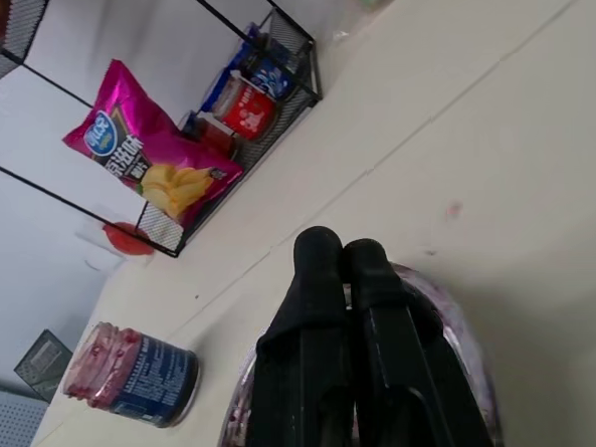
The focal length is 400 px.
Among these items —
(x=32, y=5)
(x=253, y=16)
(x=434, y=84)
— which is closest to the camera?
(x=434, y=84)

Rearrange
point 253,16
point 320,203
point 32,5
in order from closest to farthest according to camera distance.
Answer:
point 320,203 → point 32,5 → point 253,16

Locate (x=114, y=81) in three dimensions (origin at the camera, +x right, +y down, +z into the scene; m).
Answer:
(-0.208, -0.160, 0.448)

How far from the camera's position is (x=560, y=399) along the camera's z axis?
106 millimetres

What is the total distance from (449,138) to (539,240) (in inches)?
3.54

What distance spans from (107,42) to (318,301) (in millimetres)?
654

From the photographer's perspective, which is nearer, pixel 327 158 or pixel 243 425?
pixel 243 425

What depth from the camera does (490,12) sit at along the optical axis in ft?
0.784

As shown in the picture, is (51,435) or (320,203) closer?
(320,203)

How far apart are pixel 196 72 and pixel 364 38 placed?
0.317 meters

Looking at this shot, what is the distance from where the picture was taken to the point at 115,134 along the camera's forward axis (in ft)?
1.498

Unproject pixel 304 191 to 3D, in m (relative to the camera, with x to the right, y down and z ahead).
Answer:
(0.005, -0.026, 0.324)

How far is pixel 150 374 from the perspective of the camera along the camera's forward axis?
0.280 meters

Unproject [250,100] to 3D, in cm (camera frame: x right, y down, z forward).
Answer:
(-5.5, -14.2, 46.5)

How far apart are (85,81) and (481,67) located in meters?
0.612

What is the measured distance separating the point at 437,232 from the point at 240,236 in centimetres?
23.8

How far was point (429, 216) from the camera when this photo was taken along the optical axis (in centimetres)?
18.9

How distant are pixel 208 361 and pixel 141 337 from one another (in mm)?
54

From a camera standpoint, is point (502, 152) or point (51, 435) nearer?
point (502, 152)

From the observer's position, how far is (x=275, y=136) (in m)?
0.438

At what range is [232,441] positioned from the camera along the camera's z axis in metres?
0.176

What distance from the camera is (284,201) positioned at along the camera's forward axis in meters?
0.344

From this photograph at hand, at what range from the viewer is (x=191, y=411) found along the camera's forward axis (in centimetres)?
28.5
